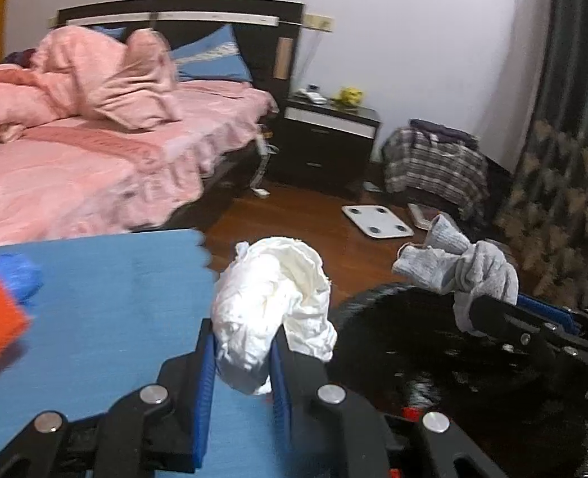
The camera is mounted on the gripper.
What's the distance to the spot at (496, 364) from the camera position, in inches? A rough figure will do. 14 inches from the camera.
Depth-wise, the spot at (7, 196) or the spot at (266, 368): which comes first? The spot at (266, 368) is closer.
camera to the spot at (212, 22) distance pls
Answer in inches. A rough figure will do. Roughly 70 inches.
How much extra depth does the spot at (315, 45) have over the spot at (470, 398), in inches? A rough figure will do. 57 inches.
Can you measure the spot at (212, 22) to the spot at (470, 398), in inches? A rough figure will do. Roughly 87 inches.
